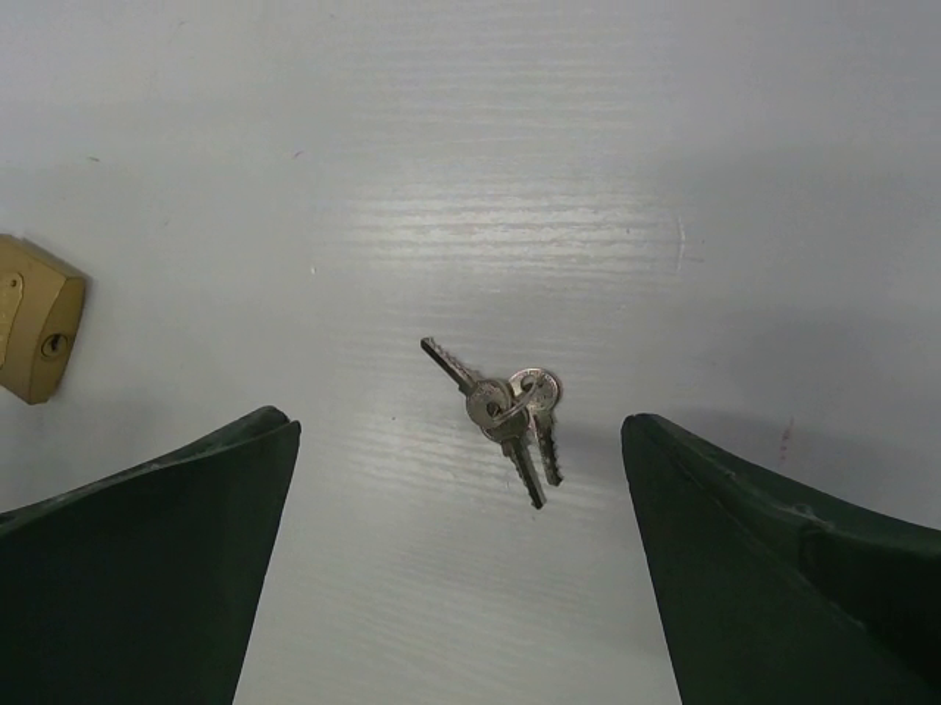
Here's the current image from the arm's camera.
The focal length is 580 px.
Lateral shift needed to align the end effector with the key at (534,381)?
Answer:
Right: 2.6 centimeters
Do you need to move left to be aligned with the brass padlock? (Y/N)
Answer:
Y
How far into the scene is the brass padlock, counting from the camera?
Answer:
25.8 centimeters
How far does the TCP still need to travel forward to reach the level of the key at (534,381)?
Answer:
4.2 centimeters
